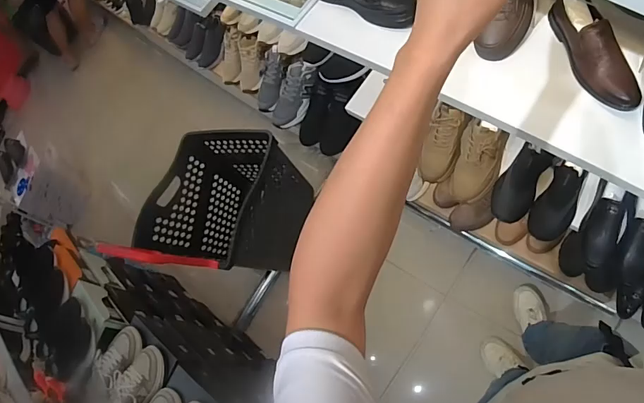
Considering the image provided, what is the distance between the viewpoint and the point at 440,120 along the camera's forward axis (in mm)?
1017

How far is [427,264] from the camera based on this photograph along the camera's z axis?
5.216ft

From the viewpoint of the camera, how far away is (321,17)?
2.985 feet

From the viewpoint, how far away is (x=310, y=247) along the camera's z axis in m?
0.344

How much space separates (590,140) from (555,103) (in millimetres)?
93

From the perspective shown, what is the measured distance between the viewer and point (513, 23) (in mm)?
666

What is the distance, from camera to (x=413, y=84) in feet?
0.975

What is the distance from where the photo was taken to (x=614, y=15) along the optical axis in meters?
0.579

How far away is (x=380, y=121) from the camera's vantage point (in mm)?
313

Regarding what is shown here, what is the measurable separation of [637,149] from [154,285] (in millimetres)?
1599

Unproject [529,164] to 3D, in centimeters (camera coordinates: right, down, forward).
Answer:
(48.2, -8.0, 93.1)

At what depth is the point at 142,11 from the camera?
6.513ft

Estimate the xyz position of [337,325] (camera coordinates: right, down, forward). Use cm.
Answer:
(0.9, 9.7, 33.2)

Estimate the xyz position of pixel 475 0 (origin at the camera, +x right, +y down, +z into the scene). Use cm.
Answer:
(10.3, -13.9, 26.5)
